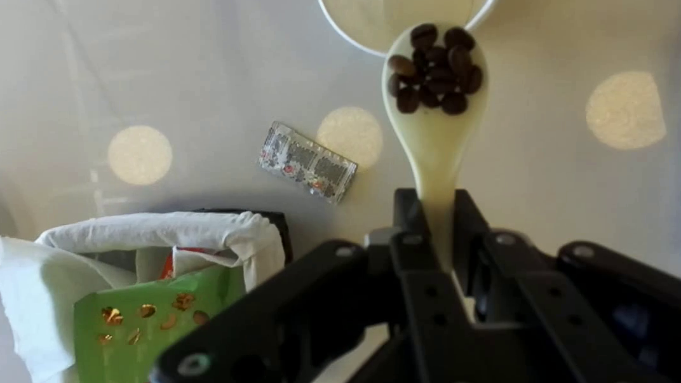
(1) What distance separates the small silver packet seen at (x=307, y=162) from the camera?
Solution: 35.5 centimeters
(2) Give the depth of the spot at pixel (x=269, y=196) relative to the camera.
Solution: 37.3 centimeters
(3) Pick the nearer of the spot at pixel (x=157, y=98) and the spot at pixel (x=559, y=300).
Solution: the spot at pixel (x=559, y=300)
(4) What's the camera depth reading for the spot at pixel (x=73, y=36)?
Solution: 39.1 centimeters
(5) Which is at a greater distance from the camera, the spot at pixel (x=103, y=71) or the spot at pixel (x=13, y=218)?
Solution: the spot at pixel (x=13, y=218)
